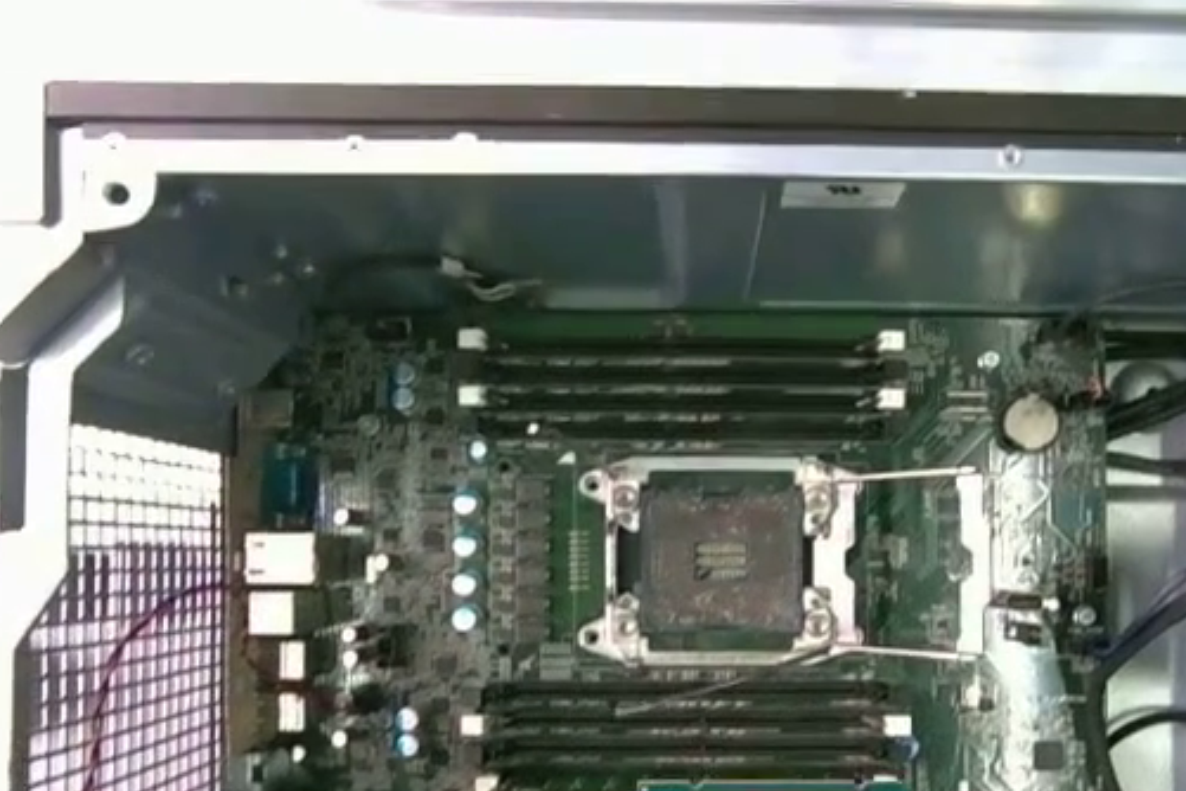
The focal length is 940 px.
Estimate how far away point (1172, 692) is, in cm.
36.0
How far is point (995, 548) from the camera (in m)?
0.346
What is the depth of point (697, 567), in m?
0.342
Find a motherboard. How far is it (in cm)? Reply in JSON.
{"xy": [787, 545], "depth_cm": 34.2}
